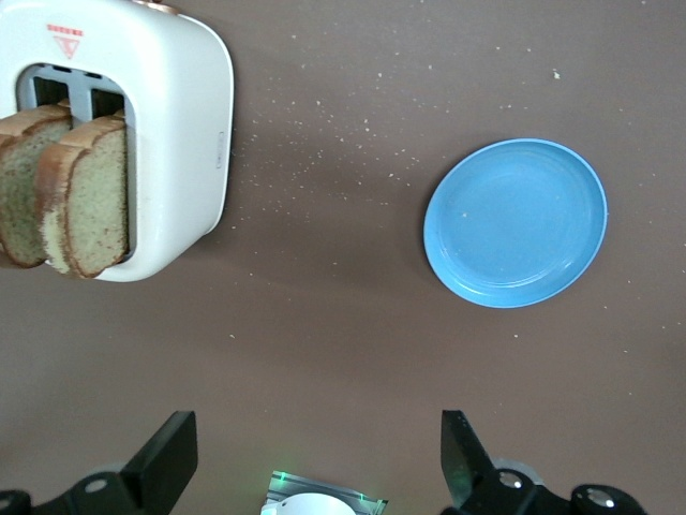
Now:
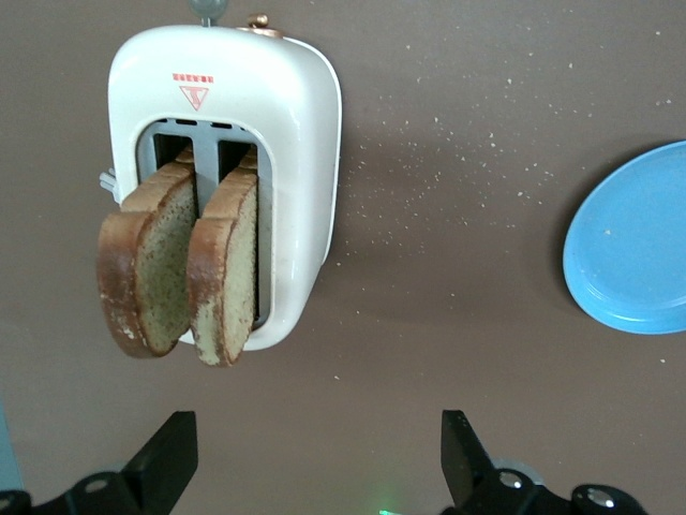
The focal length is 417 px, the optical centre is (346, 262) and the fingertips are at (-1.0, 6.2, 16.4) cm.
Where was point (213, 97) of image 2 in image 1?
[84, 49]
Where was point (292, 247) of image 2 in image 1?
[155, 188]
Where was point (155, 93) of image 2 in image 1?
[32, 40]
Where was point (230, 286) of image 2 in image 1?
[80, 206]
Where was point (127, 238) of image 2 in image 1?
out of view
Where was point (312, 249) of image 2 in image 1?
[182, 196]
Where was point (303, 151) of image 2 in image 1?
[166, 105]
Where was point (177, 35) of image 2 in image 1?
out of view
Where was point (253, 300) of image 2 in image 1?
[123, 234]
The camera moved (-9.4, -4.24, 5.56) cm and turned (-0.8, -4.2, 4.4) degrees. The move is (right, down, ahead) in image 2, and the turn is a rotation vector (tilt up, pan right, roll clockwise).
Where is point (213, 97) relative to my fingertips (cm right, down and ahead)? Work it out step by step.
Match in image 1: (84, 49)
Lens distortion: small
With the camera's turn undone = (84, 49) rotated by (0.8, 4.2, -4.4) degrees = (108, 70)
Disparity in x = 108 - 213 = -105 px
Pixels from centre = 108 - 346 = -238 px
Depth = (focal length × move right - pixels from centre × move ahead) / disparity = (417 × (-9.4) - (-238) × 5.56) / (-105) = (-3919.8 - (-1323.28)) / (-105) = -2596.52 / (-105) = 24.7 cm
Right of the camera = (x - centre x) × depth / focal length = (213 - 346) × 24.7 / 417 = -7.9 cm
Down from the camera = (y - centre y) × depth / focal length = (97 - 262) × 24.7 / 417 = -9.8 cm
Offset = (right, down, depth) - fingertips = (-7.9, -9.8, 24.7) - (-1.0, 6.2, 16.4) = (-6.9, -16.0, 8.3) cm
If I closed now, would that point be between the fingertips? no
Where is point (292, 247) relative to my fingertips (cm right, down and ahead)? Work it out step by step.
Match in image 1: (155, 188)
Lens distortion: small
With the camera's turn undone = (155, 188) rotated by (0.8, 4.2, -4.4) degrees = (185, 198)
Disparity in x = 185 - 292 = -107 px
Pixels from centre = 185 - 346 = -161 px
Depth = (focal length × move right - pixels from centre × move ahead) / disparity = (417 × (-9.4) - (-161) × 5.56) / (-107) = (-3919.8 - (-895.16)) / (-107) = -3024.64 / (-107) = 28.3 cm
Right of the camera = (x - centre x) × depth / focal length = (292 - 346) × 28.3 / 417 = -3.7 cm
Down from the camera = (y - centre y) × depth / focal length = (247 - 262) × 28.3 / 417 = -1.0 cm
Offset = (right, down, depth) - fingertips = (-3.7, -1.0, 28.3) - (-1.0, 6.2, 16.4) = (-2.7, -7.2, 11.9) cm
If I closed now, would that point be between the fingertips? no
